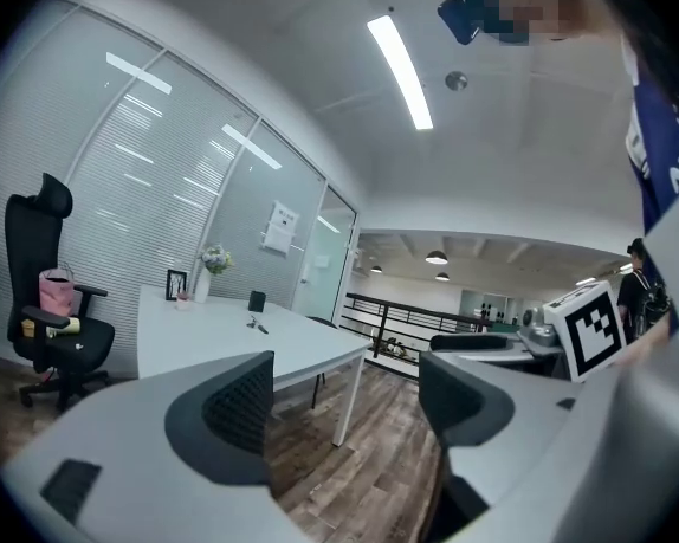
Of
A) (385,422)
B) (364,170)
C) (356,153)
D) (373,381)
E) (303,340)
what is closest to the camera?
(303,340)

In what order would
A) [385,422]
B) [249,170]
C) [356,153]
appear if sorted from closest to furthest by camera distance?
1. [385,422]
2. [249,170]
3. [356,153]

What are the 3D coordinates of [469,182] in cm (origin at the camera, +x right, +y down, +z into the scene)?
(195.1, -134.8, 216.4)

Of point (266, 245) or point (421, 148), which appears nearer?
point (266, 245)

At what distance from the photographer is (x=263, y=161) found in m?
1.455

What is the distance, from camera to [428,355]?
0.261ft

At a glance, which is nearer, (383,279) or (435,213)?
(435,213)

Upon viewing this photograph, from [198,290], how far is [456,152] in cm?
380.1

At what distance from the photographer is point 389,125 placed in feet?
7.140

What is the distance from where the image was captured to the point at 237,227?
1.392 meters

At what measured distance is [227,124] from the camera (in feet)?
3.609

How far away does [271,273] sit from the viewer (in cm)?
175.1

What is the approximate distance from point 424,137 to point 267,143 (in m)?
2.278

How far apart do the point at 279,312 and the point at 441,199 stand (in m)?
2.665

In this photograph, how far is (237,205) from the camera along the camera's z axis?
1.352 metres

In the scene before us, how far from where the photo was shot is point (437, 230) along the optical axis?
2.305m

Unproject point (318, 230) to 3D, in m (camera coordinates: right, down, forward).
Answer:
(-0.272, -0.542, 2.293)

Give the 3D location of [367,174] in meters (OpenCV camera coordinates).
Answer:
(0.498, -1.769, 2.984)

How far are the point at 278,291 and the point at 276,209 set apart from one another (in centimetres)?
84.5

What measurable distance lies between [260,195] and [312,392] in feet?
6.251

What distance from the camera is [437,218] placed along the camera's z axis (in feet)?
7.681

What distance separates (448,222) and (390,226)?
87.5cm

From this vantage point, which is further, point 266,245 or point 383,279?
point 383,279
